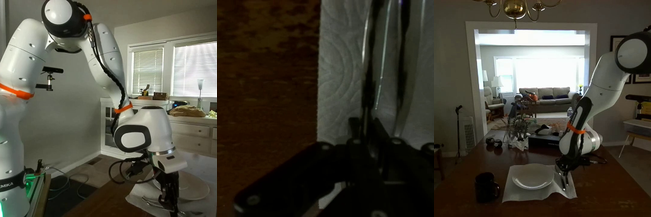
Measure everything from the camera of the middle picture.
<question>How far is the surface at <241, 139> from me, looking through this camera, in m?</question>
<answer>0.171 metres</answer>
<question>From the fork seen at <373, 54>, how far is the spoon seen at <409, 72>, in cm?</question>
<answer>3.0 centimetres</answer>
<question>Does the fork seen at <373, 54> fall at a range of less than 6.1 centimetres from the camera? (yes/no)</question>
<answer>No</answer>
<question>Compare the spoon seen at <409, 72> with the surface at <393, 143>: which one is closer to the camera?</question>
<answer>The surface at <393, 143></answer>
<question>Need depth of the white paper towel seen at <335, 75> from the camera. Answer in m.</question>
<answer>0.150 metres</answer>
